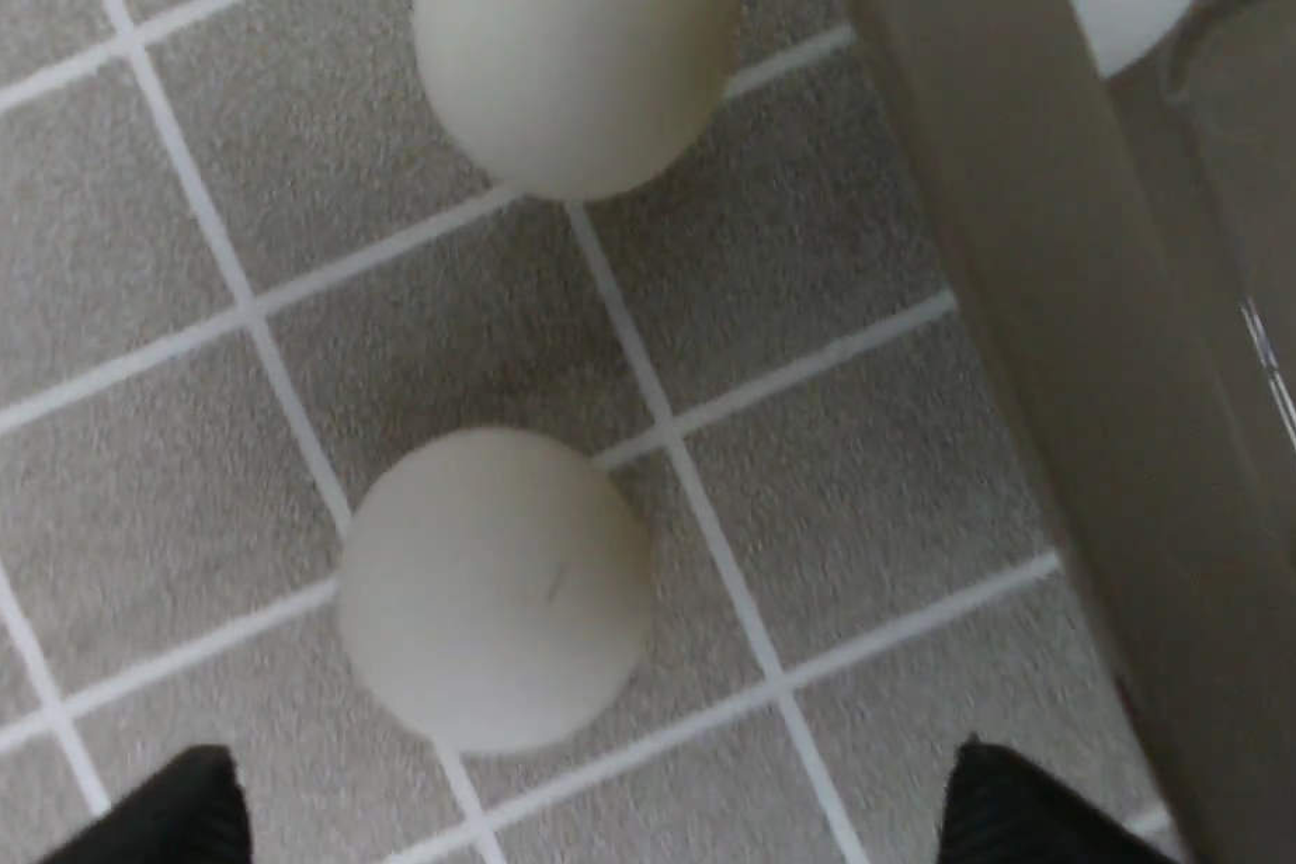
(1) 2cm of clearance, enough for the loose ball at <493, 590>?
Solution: No
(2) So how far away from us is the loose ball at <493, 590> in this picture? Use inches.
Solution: 5.8in
